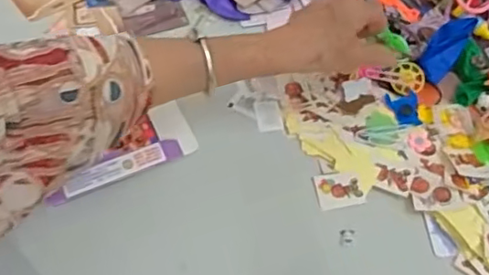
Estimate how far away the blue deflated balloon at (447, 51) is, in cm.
57.2
